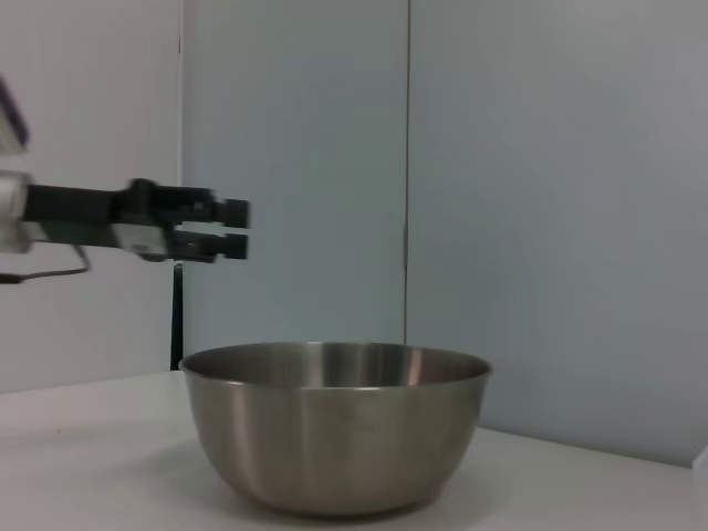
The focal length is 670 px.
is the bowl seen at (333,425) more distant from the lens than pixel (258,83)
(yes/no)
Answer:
no
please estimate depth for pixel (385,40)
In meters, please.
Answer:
It's 0.744 m away.
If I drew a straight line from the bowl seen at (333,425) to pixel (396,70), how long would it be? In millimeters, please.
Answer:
About 461 mm, straight-line.
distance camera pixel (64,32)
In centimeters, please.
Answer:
Pixel (64,32) sits about 82.0 cm away.
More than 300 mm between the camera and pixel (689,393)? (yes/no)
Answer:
yes
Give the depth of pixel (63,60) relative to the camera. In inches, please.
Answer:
Looks like 32.4 in.
